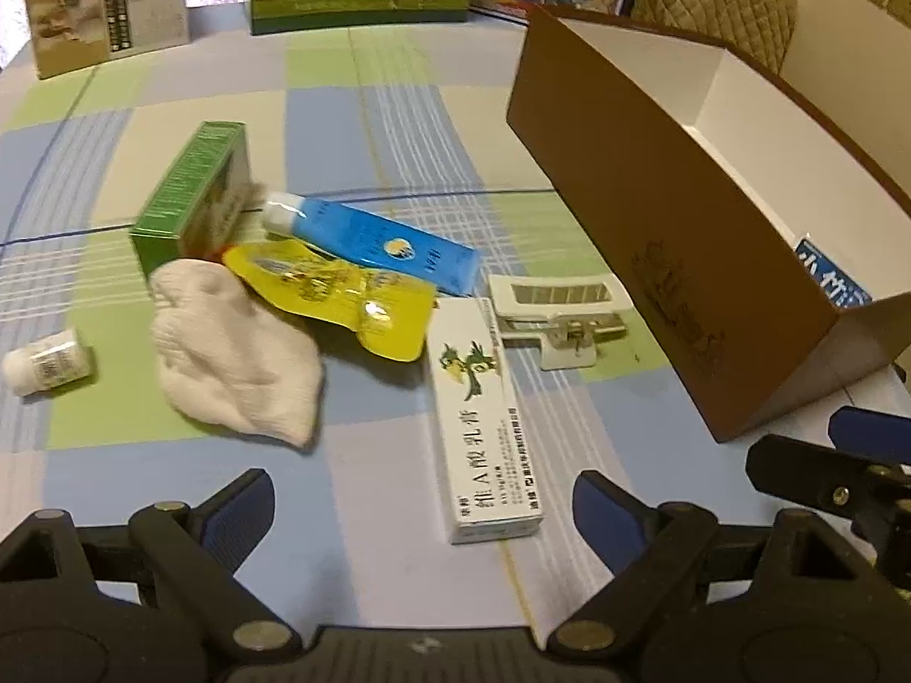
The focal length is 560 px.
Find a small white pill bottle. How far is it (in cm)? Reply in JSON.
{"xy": [52, 362], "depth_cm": 23.0}
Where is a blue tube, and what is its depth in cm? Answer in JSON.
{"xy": [364, 238], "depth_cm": 33.0}
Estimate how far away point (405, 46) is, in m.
0.536
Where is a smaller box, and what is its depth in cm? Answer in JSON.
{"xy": [491, 502], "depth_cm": 21.8}
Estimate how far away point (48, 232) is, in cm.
31.2
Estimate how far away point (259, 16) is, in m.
0.502
